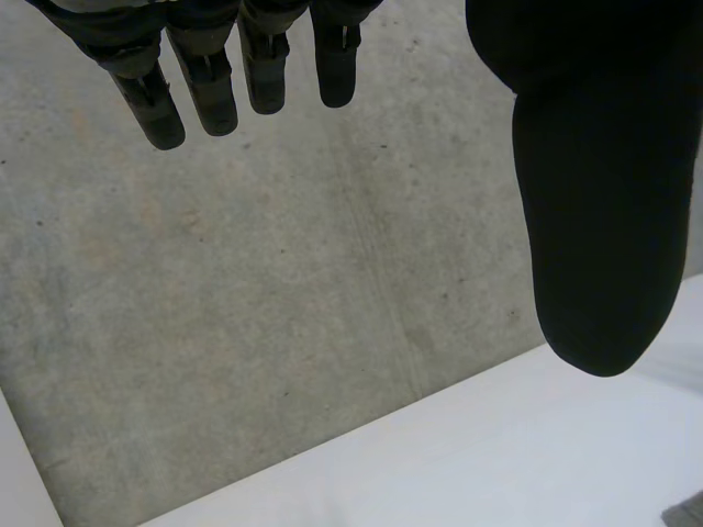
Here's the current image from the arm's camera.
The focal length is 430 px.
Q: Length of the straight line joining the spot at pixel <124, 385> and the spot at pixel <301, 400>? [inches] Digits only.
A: 10.4
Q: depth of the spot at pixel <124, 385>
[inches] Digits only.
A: 24.9
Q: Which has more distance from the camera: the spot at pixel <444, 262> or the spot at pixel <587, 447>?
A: spot at pixel <444, 262>
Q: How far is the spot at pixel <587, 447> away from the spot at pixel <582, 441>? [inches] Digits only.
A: 0.4
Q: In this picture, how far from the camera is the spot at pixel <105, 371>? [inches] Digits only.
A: 24.7
